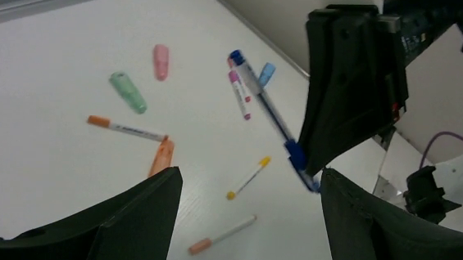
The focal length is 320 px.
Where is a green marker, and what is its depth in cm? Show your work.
Pixel: (128, 91)
Edges: (114, 72), (144, 112)
Size in the image = sqrt((144 - 114)**2 + (112 - 72)**2) = 50 px
Actual size ~ 8.7 cm
Distance = focal length * actual size / size in the image = 320 * 8.7 / 50 = 55.7 cm
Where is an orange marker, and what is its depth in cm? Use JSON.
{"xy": [163, 157], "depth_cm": 50.6}
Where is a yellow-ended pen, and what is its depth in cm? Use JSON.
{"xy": [247, 178], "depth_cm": 56.8}
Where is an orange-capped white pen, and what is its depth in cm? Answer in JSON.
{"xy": [200, 246], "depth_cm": 45.9}
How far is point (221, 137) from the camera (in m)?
0.595
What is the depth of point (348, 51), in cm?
23.5
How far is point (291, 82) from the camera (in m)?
0.799
